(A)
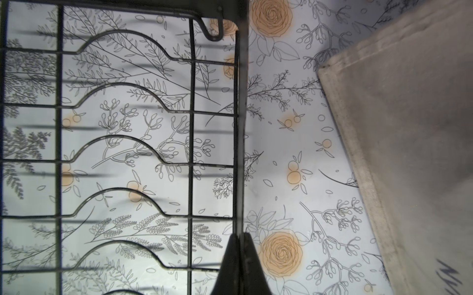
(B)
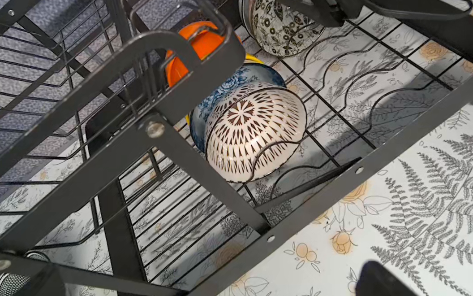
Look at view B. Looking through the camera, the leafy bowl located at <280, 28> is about 371 mm away.
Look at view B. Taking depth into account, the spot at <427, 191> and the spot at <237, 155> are 177 mm apart.
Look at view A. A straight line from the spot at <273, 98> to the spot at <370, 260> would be 170 mm long.
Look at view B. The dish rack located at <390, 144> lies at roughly 277 mm from the camera.
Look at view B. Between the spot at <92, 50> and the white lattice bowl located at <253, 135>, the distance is 321 mm.
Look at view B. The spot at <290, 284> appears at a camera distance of 319 mm.
